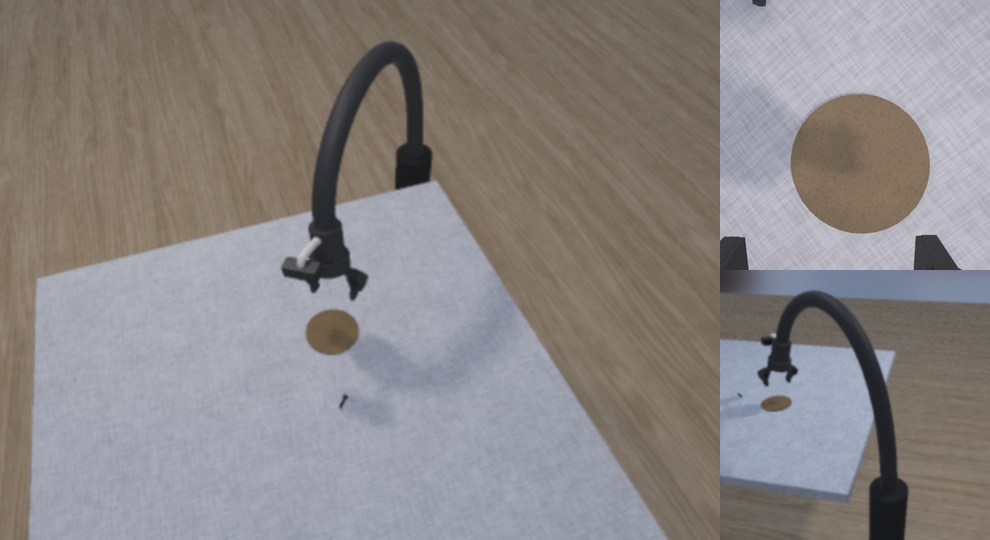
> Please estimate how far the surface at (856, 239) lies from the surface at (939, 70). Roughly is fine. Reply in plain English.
A straight line from the surface at (856, 239) to the surface at (939, 70) would be 14 centimetres long.
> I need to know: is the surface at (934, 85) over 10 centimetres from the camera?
Yes
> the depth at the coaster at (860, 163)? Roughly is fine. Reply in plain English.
The z-distance from the camera to the coaster at (860, 163) is 19 centimetres.
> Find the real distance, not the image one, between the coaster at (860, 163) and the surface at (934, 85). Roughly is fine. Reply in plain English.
The distance from the coaster at (860, 163) to the surface at (934, 85) is 8 centimetres.
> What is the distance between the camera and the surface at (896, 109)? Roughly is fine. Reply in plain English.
From the lens, the surface at (896, 109) is about 19 centimetres away.
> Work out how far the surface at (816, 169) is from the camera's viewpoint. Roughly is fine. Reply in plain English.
The z-distance from the camera to the surface at (816, 169) is 20 centimetres.
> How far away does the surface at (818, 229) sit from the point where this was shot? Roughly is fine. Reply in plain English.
The estimated depth of the surface at (818, 229) from the camera is 20 centimetres.
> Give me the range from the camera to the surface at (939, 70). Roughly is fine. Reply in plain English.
Relative to the camera, the surface at (939, 70) sits at a depth of 18 centimetres.
